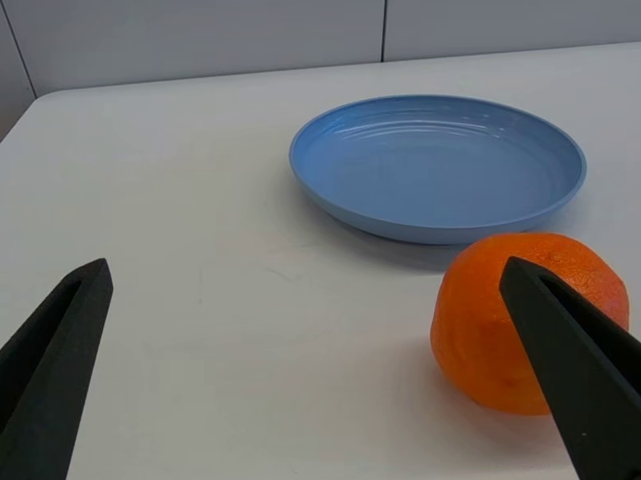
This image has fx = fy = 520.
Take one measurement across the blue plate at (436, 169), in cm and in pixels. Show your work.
Real size ≈ 19.3 cm
Edges: (293, 169), (585, 169)
Size in pixels = 585 - 293 = 292 px
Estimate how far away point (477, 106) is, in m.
0.421
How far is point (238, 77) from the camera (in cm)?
58.7
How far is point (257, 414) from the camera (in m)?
0.245
